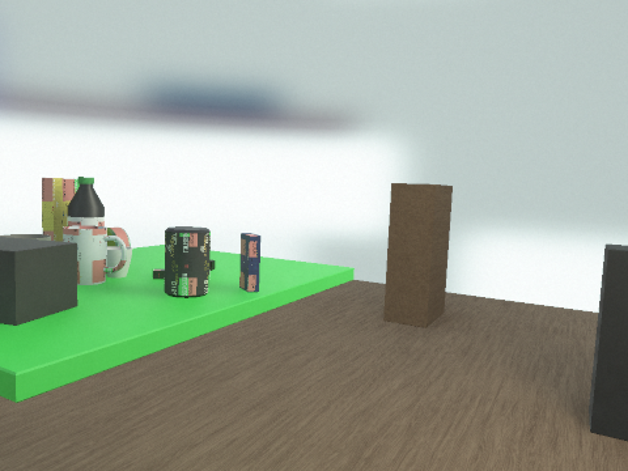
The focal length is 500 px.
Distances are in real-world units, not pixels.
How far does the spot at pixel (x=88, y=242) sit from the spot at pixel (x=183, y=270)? approx. 0.197 metres
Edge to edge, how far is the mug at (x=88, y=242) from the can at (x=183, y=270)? approx. 0.097 metres
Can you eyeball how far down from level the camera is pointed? approx. 5 deg
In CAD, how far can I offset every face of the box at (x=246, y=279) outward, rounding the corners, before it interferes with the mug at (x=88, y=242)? approx. 0.202 metres
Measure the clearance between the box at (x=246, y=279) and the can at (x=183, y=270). approx. 0.064 metres
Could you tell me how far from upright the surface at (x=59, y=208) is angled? approx. 0 deg
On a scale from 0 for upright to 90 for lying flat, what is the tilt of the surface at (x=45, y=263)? approx. 0 deg
